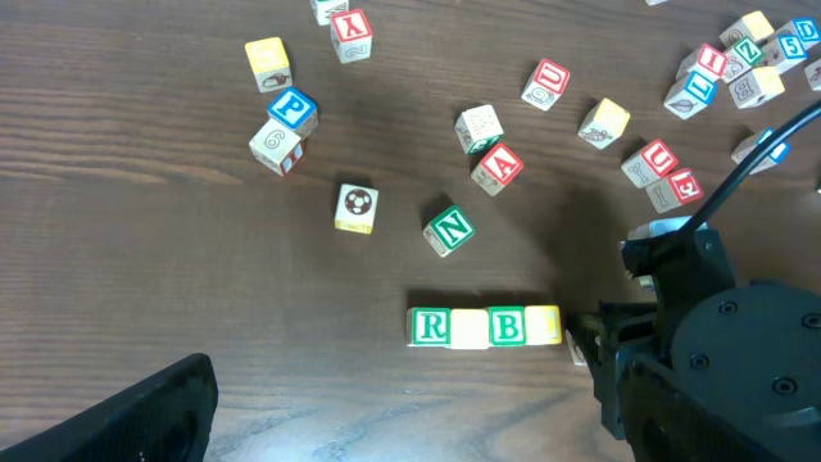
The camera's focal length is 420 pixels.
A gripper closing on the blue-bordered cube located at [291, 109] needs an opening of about 4cm.
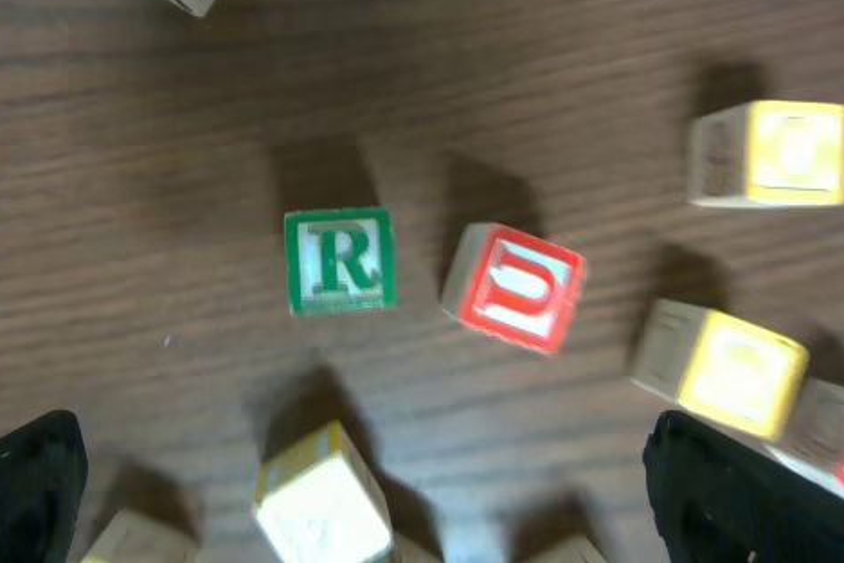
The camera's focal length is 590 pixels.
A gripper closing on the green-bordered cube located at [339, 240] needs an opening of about 3cm.
